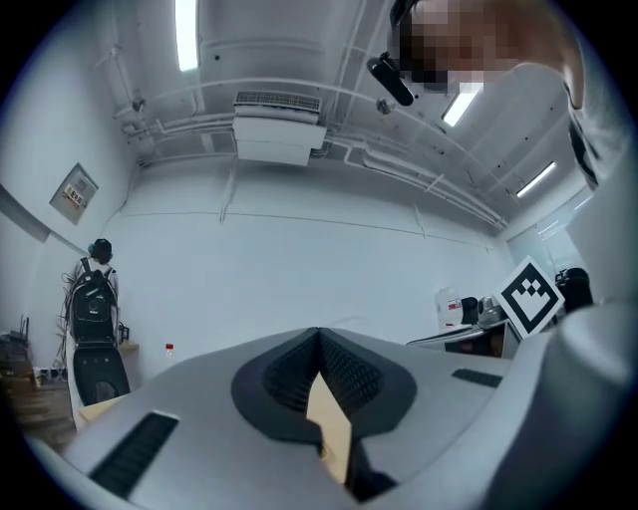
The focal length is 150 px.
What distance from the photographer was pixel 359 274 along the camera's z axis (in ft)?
5.006

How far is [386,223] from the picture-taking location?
1.928 m

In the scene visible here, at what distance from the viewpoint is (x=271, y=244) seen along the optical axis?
145.1cm

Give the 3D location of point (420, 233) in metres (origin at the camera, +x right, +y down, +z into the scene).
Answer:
(1.551, -0.307, 2.027)

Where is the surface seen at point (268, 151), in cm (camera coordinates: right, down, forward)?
(-59.0, -122.4, 156.1)

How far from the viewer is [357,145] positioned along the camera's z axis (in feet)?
5.064

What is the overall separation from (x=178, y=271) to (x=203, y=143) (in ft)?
5.970

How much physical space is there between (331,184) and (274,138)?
3.106 feet

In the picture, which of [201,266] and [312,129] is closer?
[201,266]

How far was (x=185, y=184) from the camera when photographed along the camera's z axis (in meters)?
1.512

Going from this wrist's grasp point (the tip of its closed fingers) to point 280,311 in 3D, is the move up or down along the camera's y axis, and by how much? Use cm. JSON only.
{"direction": "down", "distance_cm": 43.9}

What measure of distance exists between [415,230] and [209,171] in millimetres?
3067

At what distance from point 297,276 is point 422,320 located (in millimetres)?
1508

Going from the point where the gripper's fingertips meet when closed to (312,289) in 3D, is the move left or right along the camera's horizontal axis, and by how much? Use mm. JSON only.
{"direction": "left", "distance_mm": 58}

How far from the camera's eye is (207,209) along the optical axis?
4.739 ft

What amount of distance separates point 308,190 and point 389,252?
127.9 centimetres

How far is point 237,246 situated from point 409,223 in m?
2.296

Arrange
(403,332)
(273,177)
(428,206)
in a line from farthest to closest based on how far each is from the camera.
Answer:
(428,206)
(273,177)
(403,332)

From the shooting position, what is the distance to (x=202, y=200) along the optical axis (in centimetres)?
147.3

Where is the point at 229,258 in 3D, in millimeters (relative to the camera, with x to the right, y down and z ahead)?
(-827, 45, 1300)

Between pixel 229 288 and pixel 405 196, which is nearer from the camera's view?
pixel 229 288

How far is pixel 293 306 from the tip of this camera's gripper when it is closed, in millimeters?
1240

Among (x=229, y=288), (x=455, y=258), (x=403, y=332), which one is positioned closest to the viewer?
(x=229, y=288)

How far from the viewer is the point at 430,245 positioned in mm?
1980

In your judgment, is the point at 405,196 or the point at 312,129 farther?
the point at 405,196

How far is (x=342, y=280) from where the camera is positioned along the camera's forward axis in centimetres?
145.8

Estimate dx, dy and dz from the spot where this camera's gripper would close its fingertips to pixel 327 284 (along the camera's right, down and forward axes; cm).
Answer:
(8.2, 23.8, 130.1)
